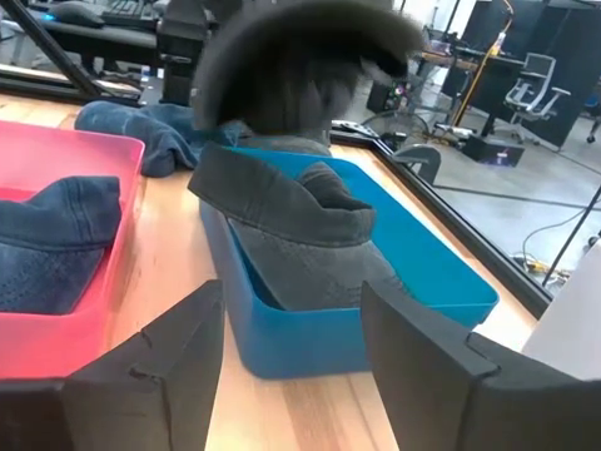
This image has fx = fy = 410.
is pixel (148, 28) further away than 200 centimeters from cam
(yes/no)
no

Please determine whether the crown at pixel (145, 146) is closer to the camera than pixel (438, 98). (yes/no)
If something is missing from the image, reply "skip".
skip

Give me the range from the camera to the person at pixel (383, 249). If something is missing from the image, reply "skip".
skip

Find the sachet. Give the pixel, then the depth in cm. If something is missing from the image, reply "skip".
skip

